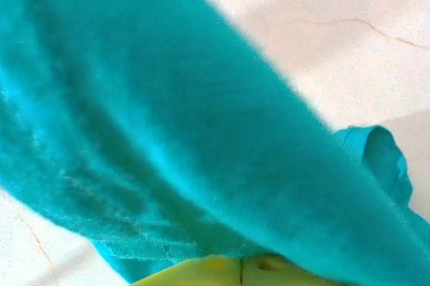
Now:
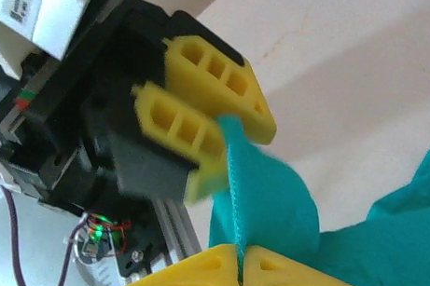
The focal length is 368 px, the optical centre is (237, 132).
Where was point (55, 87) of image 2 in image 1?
moved
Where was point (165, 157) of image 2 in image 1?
moved
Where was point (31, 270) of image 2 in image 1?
out of view
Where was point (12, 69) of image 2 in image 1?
out of view
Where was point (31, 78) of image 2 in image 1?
out of view
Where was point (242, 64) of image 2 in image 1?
moved
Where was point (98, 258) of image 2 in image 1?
out of view
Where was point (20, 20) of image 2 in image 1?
moved
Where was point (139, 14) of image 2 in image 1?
moved
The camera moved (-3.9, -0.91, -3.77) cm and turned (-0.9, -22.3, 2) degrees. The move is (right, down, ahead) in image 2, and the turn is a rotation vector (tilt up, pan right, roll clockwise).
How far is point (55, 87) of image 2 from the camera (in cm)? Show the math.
Same point in image 1: it moved, so can't triangulate
Depth ≈ 13.2 cm
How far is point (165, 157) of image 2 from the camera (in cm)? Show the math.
Same point in image 1: it moved, so can't triangulate
Depth ≈ 13.3 cm
